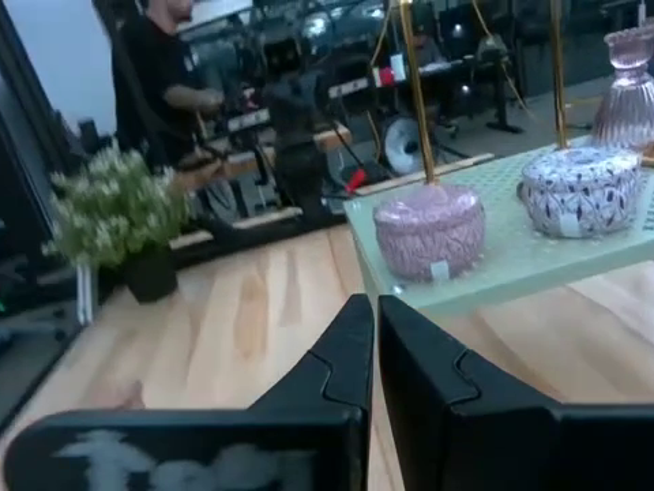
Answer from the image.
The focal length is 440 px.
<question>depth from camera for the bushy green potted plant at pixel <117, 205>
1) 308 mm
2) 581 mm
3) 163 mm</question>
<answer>2</answer>
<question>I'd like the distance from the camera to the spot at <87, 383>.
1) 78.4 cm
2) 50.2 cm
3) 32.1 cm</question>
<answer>2</answer>
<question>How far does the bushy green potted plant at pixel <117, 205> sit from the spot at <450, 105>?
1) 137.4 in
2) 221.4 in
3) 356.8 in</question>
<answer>1</answer>
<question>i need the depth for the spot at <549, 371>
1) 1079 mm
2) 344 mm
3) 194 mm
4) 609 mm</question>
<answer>2</answer>
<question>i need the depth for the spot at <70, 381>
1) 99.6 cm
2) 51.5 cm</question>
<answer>2</answer>
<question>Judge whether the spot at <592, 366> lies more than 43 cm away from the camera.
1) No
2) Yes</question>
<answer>1</answer>
